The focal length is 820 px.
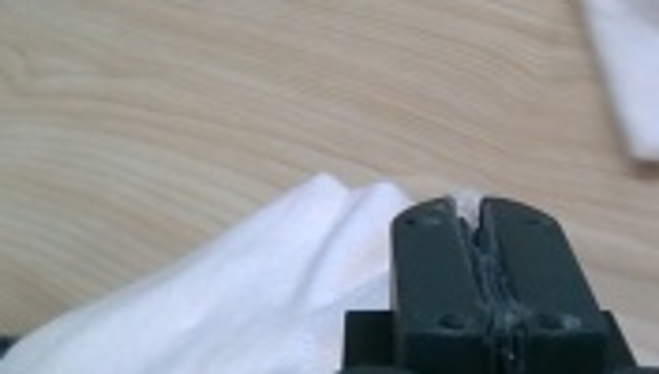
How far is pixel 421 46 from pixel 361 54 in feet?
0.079

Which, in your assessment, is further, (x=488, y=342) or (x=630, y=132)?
(x=630, y=132)

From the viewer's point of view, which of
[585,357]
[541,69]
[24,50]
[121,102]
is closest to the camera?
[585,357]

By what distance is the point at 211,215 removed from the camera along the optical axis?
27.7cm

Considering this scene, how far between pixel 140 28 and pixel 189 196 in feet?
0.406

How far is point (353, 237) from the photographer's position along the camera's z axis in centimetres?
16.9

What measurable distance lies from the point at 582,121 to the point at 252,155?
0.375 ft

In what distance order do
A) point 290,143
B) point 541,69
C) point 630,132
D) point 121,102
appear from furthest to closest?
point 121,102 > point 290,143 > point 541,69 > point 630,132

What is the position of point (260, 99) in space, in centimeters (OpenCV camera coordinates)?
(-2.5, -3.2, 30.9)

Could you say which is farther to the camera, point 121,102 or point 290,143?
point 121,102

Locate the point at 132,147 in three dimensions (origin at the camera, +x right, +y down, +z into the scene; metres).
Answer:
(-0.075, -0.015, 0.322)

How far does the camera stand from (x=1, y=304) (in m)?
0.293

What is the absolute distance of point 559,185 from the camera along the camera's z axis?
226 mm

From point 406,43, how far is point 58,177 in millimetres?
146

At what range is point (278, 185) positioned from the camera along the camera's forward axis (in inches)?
10.79

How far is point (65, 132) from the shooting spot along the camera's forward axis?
0.348 meters

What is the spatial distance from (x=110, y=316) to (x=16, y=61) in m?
0.264

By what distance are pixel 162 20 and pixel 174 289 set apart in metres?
0.225

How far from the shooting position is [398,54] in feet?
0.961

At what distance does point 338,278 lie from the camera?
0.163 m

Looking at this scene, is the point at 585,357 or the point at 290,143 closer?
the point at 585,357

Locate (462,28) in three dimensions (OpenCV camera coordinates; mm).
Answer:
(47, -56, 288)

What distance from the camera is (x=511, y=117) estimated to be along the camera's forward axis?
0.250m
